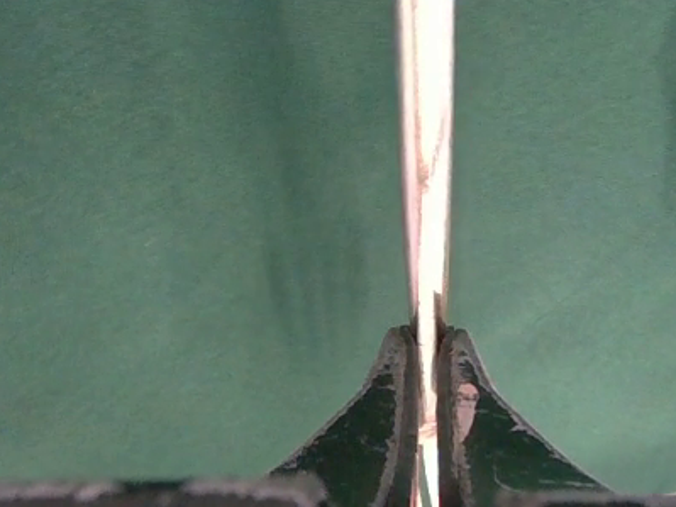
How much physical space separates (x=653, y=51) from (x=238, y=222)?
115 mm

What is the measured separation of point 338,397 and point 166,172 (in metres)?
0.101

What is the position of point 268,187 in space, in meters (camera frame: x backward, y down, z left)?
(-0.188, -0.017, 0.017)

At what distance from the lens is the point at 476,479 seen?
0.245 feet

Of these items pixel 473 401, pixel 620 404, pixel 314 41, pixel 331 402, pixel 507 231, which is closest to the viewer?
pixel 473 401

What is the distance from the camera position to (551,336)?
0.242 metres

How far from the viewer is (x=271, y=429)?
247 mm

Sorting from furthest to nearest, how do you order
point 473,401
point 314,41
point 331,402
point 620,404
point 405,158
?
point 620,404, point 331,402, point 405,158, point 314,41, point 473,401

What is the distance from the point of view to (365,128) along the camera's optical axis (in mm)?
180

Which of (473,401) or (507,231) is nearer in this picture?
(473,401)

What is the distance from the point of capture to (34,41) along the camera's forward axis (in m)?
0.156

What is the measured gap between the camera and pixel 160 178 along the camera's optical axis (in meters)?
0.182

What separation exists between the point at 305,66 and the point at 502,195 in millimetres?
67

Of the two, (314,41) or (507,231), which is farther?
(507,231)

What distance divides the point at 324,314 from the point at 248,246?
0.034 m

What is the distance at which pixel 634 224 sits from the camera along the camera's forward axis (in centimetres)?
21.5

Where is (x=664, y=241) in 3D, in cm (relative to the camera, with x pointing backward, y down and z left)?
(-22.2, -0.4, -10.4)

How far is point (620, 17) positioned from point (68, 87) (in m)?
0.127

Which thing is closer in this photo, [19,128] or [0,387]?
[19,128]

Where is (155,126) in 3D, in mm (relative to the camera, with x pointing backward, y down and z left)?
(-173, -29, 41)

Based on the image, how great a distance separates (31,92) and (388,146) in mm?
80

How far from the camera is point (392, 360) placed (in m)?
0.122

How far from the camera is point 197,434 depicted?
0.793 ft
